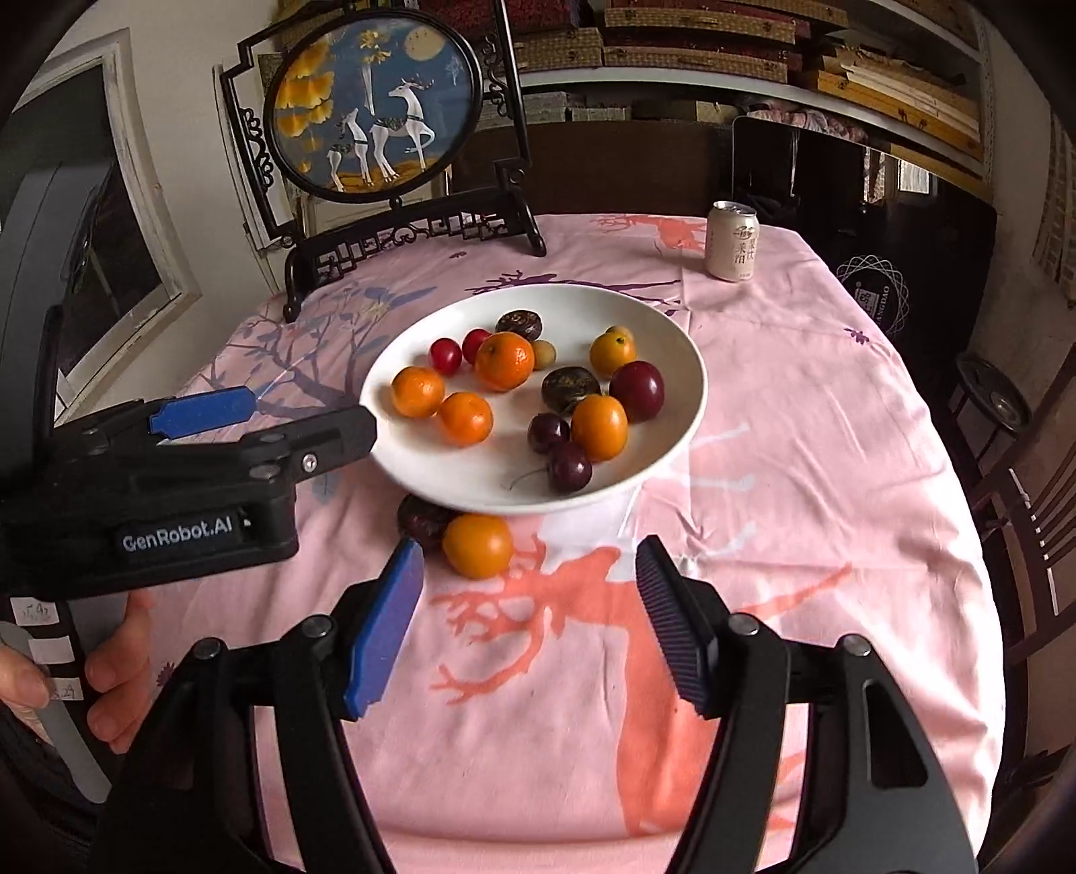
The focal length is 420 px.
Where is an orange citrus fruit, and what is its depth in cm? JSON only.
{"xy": [416, 386], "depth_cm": 28.5}
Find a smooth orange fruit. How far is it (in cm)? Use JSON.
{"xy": [506, 356], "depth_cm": 29.5}
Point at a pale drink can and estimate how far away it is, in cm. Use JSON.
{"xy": [730, 222], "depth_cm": 38.1}
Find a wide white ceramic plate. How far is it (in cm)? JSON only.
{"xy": [472, 477], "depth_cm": 26.3}
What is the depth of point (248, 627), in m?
0.203
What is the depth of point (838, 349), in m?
0.311
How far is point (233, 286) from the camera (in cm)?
111.4
